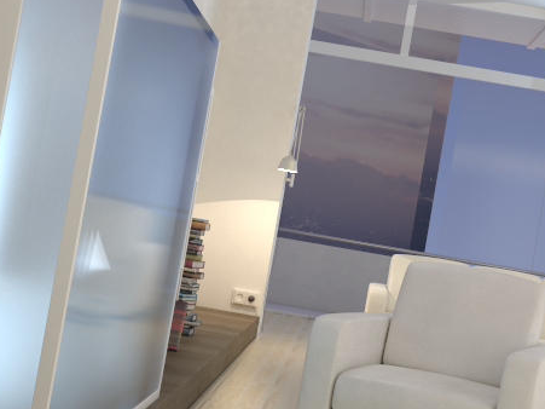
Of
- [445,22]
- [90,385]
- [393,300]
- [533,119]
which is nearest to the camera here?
[90,385]

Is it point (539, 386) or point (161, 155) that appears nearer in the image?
point (161, 155)

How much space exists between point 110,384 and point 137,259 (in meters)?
0.38

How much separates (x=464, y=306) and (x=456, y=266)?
0.68 feet

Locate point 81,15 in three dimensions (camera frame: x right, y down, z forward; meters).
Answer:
(-0.44, -0.44, 2.52)

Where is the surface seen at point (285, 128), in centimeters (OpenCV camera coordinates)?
(11, -60, 856)

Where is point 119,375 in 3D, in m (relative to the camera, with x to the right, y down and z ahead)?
(-0.47, 0.52, 3.29)

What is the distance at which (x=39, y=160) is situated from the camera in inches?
99.2

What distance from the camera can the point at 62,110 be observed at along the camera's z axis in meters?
2.52

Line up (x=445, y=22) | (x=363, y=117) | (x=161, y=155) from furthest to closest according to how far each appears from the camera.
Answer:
(x=363, y=117) → (x=445, y=22) → (x=161, y=155)

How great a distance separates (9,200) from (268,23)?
6.27 m

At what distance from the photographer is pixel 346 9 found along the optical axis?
40.5 feet

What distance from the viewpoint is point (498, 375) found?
4.47 m

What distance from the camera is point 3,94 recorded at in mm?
2523

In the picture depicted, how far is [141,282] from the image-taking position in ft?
11.2

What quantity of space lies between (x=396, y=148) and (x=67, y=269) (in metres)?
15.5

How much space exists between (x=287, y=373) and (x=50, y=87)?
4411 millimetres

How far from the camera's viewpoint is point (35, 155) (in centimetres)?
252

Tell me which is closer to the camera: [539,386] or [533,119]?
[539,386]

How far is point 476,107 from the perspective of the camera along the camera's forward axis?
11.0 m

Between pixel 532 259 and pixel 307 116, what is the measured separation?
20.8 feet

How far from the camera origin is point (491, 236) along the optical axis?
11.0 m

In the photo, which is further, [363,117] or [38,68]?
[363,117]
